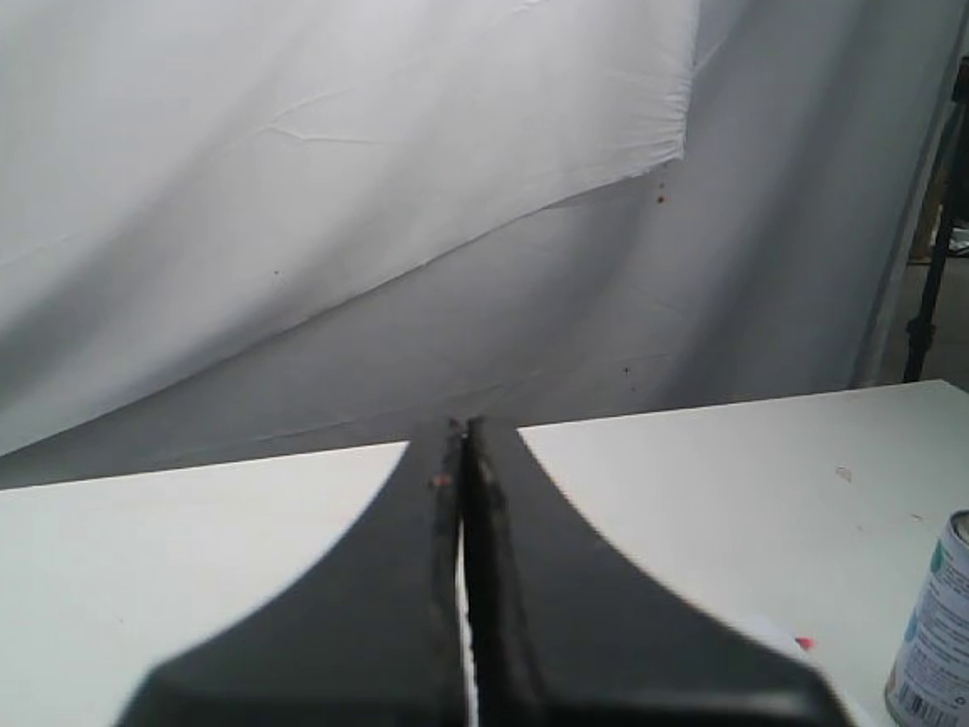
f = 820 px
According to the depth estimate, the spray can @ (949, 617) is 18in from the camera.
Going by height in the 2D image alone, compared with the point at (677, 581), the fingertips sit higher.
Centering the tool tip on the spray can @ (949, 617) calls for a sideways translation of 10in to the right.
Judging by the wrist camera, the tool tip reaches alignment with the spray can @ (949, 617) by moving down.
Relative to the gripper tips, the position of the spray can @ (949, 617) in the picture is lower.
